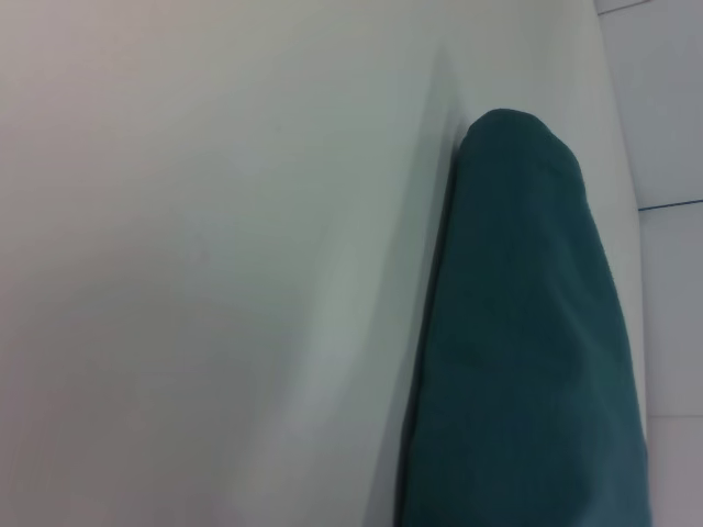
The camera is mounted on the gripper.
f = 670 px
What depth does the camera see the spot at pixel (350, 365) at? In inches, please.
7.7

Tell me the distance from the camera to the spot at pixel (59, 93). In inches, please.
4.6

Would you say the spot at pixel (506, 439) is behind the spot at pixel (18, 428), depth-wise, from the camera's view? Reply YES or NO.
YES.

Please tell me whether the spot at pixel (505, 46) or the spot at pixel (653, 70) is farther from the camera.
spot at pixel (653, 70)

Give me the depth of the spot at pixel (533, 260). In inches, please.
9.6

